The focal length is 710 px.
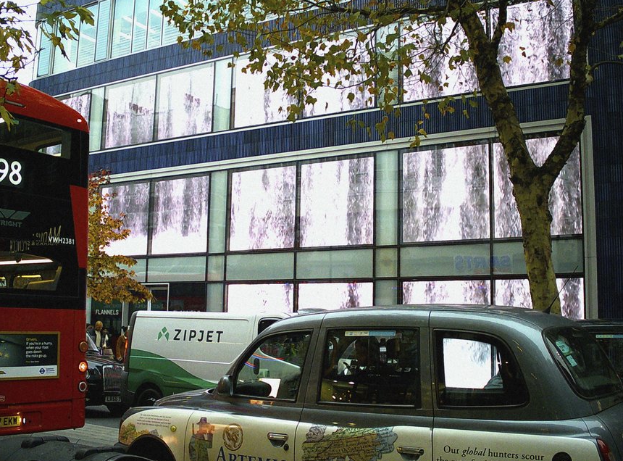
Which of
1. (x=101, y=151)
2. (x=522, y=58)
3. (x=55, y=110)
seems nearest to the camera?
(x=55, y=110)

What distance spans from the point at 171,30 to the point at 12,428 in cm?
1910

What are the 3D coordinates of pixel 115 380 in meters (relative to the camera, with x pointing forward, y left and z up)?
(14.05, 3.87, -2.96)

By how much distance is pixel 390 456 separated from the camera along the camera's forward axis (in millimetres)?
4306

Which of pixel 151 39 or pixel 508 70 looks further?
pixel 151 39

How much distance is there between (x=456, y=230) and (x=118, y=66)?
1445 centimetres

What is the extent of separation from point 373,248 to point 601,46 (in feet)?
24.9

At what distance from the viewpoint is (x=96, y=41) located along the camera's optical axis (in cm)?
2697

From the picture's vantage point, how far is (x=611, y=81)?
17073mm

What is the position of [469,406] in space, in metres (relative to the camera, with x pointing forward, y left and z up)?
(4.23, -0.93, -1.04)

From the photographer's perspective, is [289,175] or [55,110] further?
[289,175]

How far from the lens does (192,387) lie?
12.3m

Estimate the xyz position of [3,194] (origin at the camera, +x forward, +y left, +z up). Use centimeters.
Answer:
(797, 346, 40)

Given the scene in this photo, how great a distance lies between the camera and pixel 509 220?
17769mm

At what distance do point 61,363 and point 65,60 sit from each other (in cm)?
2199

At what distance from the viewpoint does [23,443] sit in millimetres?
3735

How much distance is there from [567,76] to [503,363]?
1504 cm

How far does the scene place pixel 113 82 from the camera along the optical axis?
2607 centimetres

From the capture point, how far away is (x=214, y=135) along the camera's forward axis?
2313cm

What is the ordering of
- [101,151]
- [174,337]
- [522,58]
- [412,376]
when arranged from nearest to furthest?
[412,376]
[174,337]
[522,58]
[101,151]

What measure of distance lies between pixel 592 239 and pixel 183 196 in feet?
42.4

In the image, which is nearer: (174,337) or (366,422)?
(366,422)

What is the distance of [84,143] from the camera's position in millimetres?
8984
